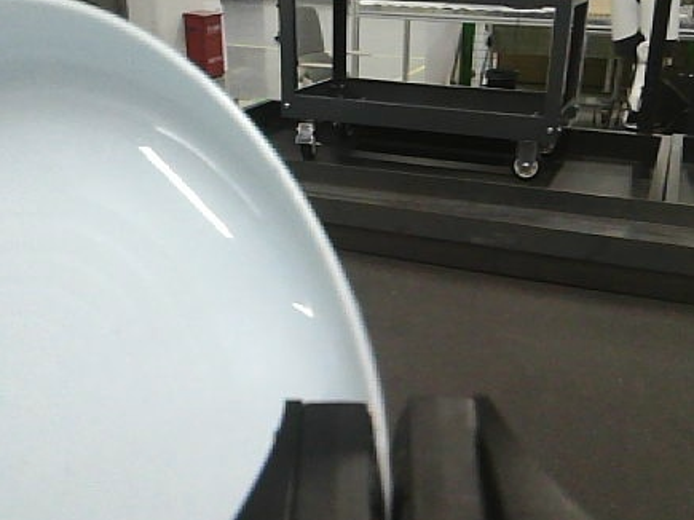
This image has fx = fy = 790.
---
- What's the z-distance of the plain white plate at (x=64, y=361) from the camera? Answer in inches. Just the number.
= 6.8
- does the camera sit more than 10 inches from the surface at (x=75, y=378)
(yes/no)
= No.
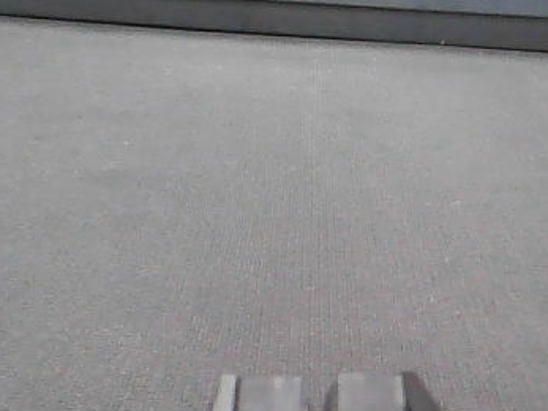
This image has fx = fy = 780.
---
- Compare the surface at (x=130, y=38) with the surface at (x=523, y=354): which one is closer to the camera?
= surface at (x=523, y=354)
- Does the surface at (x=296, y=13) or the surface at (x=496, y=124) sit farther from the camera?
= surface at (x=296, y=13)
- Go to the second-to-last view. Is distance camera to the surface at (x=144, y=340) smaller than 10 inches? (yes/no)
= Yes.
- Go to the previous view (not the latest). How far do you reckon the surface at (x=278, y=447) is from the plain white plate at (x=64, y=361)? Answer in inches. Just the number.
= 3.6
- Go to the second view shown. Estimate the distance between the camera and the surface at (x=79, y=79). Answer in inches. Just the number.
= 29.1
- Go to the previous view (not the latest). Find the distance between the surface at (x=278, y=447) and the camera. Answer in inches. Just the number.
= 3.8
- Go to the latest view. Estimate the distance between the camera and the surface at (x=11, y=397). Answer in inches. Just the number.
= 13.2
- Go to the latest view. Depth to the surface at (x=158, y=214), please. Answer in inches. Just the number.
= 19.7
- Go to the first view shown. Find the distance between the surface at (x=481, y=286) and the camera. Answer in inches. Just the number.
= 39.7
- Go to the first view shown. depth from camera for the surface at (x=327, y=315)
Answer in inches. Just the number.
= 5.9
